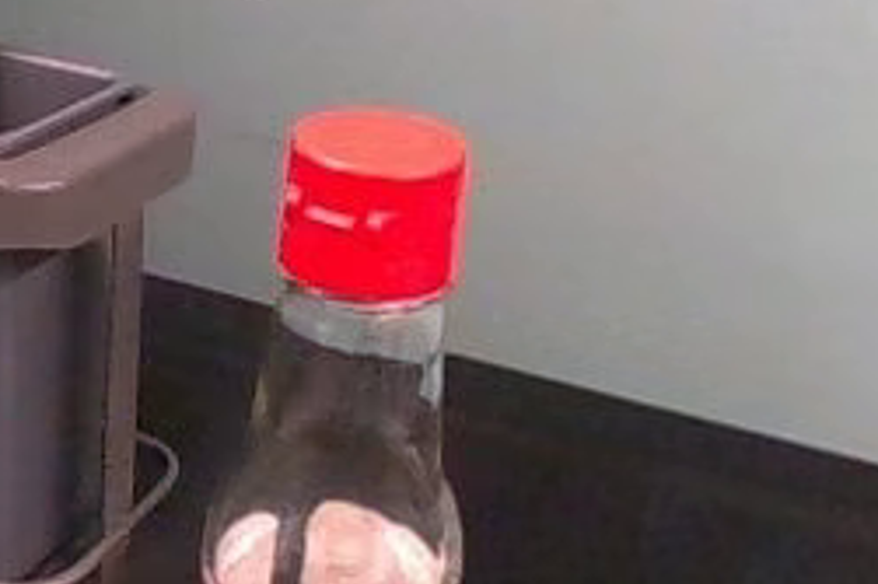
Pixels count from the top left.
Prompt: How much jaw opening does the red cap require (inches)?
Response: Approximately 1.1 in.

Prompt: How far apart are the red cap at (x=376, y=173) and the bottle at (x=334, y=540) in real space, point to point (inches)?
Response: Approximately 2.5 in.

